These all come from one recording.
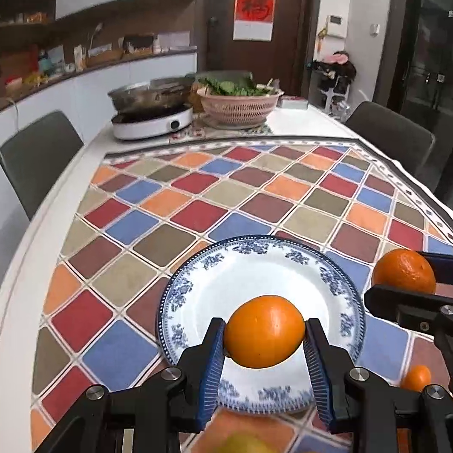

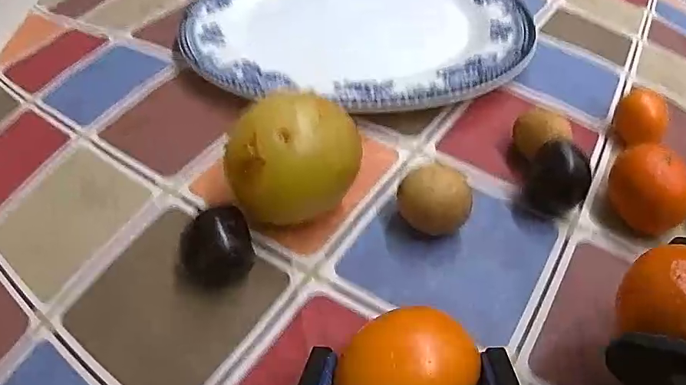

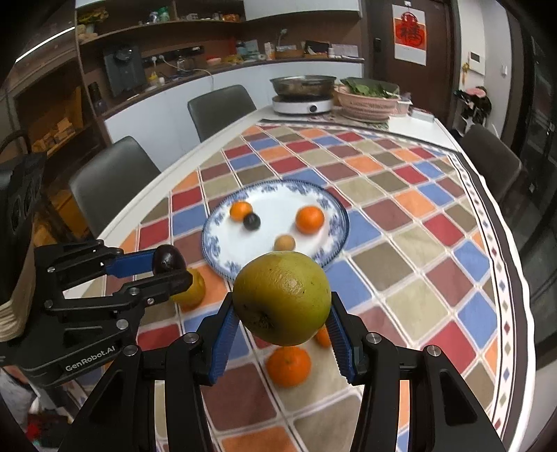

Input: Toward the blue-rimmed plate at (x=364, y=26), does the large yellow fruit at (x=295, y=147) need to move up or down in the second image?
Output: Up.
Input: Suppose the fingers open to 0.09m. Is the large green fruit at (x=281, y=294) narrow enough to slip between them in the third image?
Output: Yes.
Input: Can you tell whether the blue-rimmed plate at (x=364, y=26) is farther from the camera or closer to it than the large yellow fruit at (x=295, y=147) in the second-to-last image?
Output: Farther.
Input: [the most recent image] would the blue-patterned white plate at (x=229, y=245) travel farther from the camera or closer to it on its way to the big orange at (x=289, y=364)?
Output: Closer.
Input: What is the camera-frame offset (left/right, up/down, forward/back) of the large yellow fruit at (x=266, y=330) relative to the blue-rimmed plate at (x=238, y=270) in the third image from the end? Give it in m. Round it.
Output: 0.03m to the right, then 0.02m down, then 0.20m back.
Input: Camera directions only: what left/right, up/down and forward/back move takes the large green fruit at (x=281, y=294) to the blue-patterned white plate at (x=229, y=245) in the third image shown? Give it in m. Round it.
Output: 0.07m to the left, then 0.01m up, then 0.21m forward.
